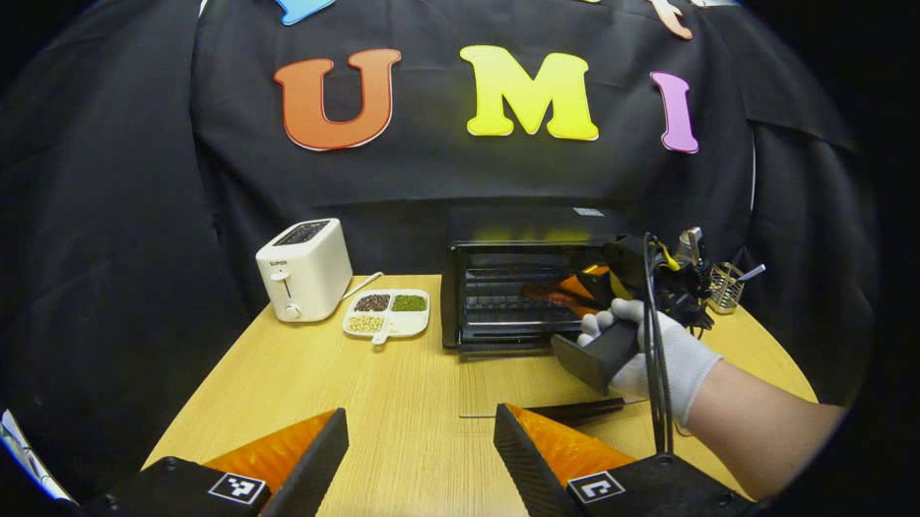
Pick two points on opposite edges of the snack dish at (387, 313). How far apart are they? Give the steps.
True size ≈ 15.1 cm
Opposite edges: (346, 315), (429, 317)
Size in pixels = √((429 - 346)² + (317 - 315)²) = 83 px
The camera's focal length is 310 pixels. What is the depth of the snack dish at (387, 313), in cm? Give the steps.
Depth = focal length · true size / size in pixels = 310 · 15.1 / 83 = 56.4 cm
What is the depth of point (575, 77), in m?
0.560
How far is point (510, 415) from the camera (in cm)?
13.1
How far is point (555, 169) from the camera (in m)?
0.674
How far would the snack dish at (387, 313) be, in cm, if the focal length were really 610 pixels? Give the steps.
Depth = focal length · true size / size in pixels = 610 · 15.1 / 83 = 111.0 cm
